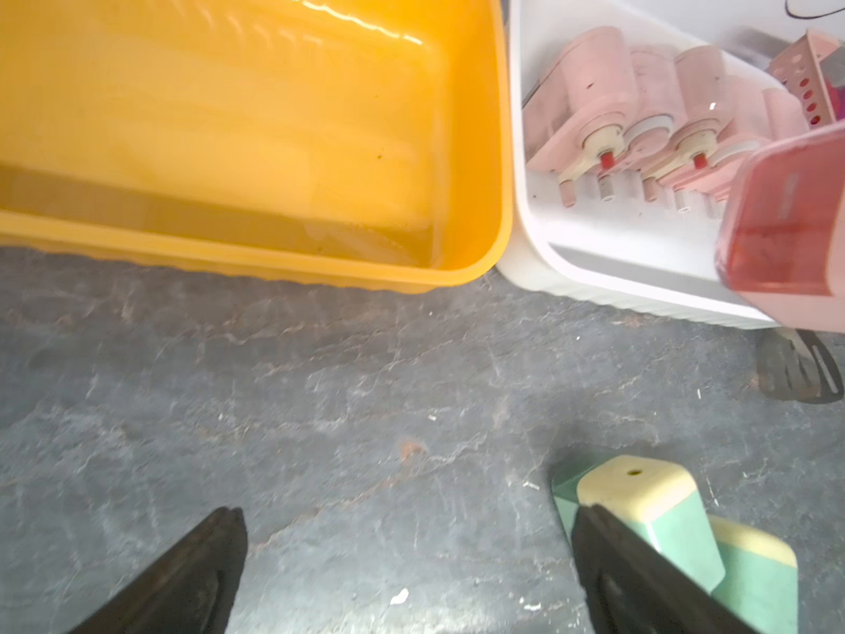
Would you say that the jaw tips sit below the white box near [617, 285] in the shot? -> yes
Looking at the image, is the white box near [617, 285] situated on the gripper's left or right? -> right
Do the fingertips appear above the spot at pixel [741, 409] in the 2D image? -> no
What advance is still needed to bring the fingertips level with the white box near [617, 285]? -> ~6.2 inches
